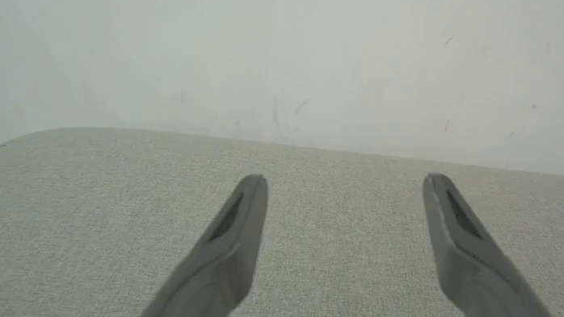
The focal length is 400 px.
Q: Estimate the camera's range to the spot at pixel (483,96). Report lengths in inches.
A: 21.6 in
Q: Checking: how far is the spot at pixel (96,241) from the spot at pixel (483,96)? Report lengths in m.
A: 0.506 m
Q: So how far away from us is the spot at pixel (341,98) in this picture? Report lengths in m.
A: 0.589 m
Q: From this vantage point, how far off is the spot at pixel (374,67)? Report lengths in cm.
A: 55.6 cm
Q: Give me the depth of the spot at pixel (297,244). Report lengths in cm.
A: 30.5 cm
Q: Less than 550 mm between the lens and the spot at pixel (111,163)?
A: yes
